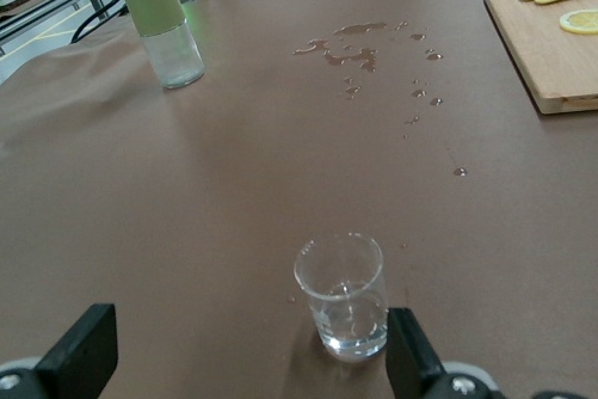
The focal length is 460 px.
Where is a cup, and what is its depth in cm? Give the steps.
Position in the image: (339, 307)
Endpoints: (309, 301), (385, 294)
Apparent size = sqrt((385 - 309)**2 + (301 - 294)**2) = 76 px
True size ~ 4.3 cm
Depth = focal length * true size / apparent size = 460 * 4.3 / 76 = 26.0 cm
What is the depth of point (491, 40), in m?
0.555
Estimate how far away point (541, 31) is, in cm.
50.0
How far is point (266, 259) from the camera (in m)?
0.350
